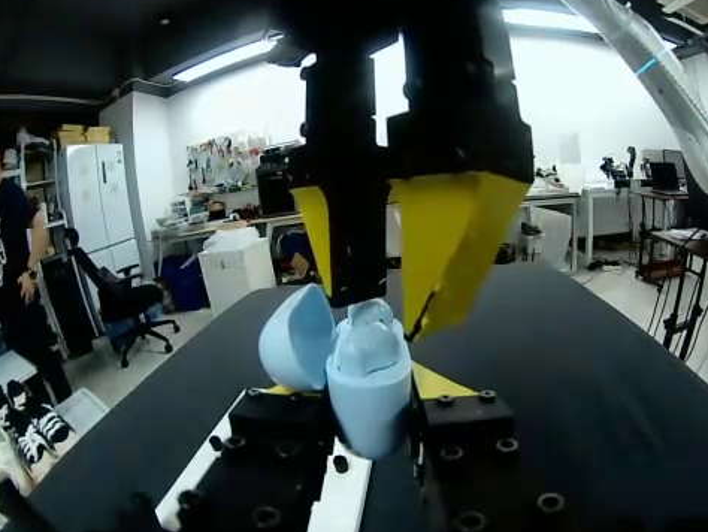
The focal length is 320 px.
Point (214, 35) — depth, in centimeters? 239.3 cm
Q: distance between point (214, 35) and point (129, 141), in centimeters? 151.8 cm
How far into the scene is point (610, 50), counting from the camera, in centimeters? 201.2 cm
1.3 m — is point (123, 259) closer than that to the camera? no
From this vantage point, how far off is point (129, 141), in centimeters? 273.0 cm
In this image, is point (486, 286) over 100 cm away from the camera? no
